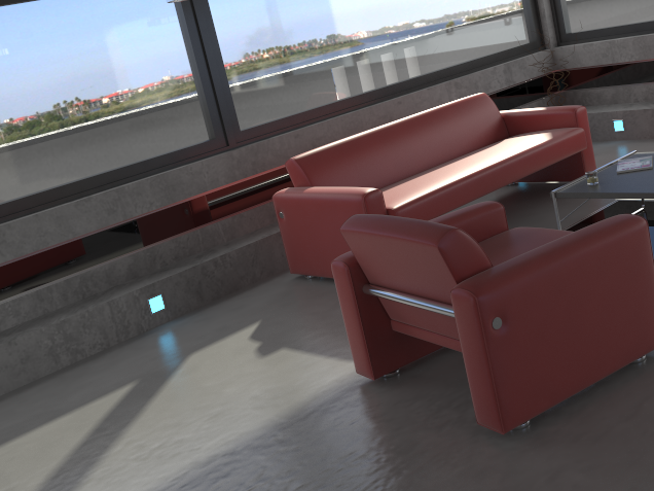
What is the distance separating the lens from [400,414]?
4221 mm

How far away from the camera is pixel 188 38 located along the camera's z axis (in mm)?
7021

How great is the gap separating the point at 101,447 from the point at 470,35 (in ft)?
19.6

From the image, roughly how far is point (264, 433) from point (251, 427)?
0.13 metres

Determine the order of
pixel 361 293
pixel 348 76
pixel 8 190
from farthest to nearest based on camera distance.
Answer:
1. pixel 348 76
2. pixel 8 190
3. pixel 361 293

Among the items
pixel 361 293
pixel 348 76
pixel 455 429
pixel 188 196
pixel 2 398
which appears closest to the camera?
pixel 455 429

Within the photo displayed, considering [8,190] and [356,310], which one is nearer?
[356,310]

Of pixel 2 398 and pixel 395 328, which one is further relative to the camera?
pixel 2 398

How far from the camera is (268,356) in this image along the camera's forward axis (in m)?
5.37

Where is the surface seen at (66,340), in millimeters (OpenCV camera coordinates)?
(-1690, 611, 6080)

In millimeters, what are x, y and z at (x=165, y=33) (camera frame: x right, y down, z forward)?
(-1226, -1608, 6930)

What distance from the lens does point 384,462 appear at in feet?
12.5

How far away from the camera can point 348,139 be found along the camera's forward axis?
6.98 m

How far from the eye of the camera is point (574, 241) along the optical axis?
152 inches

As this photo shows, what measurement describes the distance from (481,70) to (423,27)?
821mm

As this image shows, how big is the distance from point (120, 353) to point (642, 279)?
3.49 metres

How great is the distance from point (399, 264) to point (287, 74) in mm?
3956

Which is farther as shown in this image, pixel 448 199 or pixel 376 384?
pixel 448 199

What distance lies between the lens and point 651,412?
368 centimetres

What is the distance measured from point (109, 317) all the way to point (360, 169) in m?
2.11

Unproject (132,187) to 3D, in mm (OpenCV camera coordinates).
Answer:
(-1403, -419, 6665)

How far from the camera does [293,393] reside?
475 centimetres

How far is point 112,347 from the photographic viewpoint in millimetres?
6259
